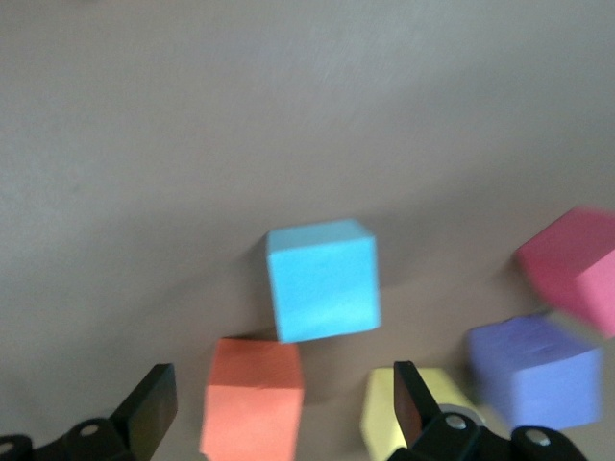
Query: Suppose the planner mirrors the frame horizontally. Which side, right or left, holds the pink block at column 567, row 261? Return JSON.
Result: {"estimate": "left"}
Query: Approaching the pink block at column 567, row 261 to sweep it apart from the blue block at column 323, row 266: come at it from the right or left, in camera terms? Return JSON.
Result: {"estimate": "left"}
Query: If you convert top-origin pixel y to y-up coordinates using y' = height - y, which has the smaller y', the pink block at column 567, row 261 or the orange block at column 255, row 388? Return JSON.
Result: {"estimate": "the orange block"}
